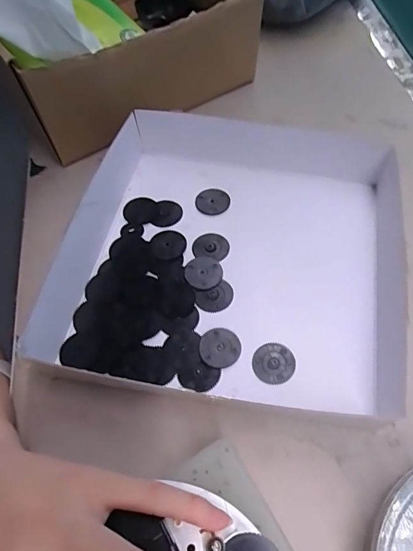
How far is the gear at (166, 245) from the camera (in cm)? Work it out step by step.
Edge pixels: (150, 245), (186, 245)
Actual size: about 2.7 cm
Size in pixels = 186 - 150 = 36 px
Focal length: about 380 px
Distance from the camera = focal length * actual size / size in pixels = 380 * 2.7 / 36 = 28.5 cm
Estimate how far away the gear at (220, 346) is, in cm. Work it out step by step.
Edge pixels: (199, 348), (241, 348)
Actual size: about 2.7 cm
Size in pixels = 241 - 199 = 42 px
Distance from the camera = focal length * actual size / size in pixels = 380 * 2.7 / 42 = 24.4 cm
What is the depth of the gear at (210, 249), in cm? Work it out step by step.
Edge pixels: (192, 247), (229, 247)
Actual size: about 2.8 cm
Size in pixels = 229 - 192 = 37 px
Distance from the camera = focal length * actual size / size in pixels = 380 * 2.8 / 37 = 28.8 cm
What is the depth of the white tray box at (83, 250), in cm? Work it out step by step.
Edge pixels: (18, 342), (405, 342)
Actual size: about 27.0 cm
Size in pixels = 405 - 18 = 387 px
Distance from the camera = focal length * actual size / size in pixels = 380 * 27.0 / 387 = 26.5 cm
